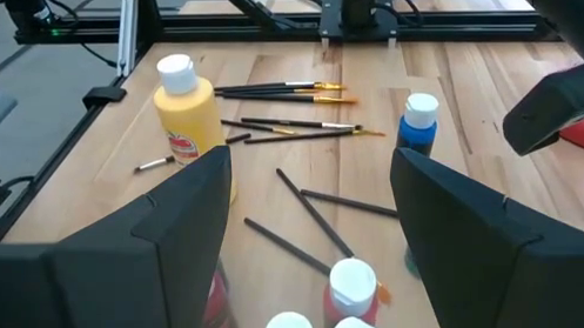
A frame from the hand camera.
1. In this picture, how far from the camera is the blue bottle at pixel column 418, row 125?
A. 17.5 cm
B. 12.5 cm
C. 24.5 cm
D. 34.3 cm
D. 34.3 cm
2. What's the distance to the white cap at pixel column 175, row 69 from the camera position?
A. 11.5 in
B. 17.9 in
A. 11.5 in
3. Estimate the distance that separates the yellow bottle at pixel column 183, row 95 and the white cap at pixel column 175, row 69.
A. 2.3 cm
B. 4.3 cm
A. 2.3 cm
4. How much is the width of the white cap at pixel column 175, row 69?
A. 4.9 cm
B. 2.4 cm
B. 2.4 cm
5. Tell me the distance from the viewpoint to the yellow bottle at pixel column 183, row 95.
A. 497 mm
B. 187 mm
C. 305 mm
C. 305 mm
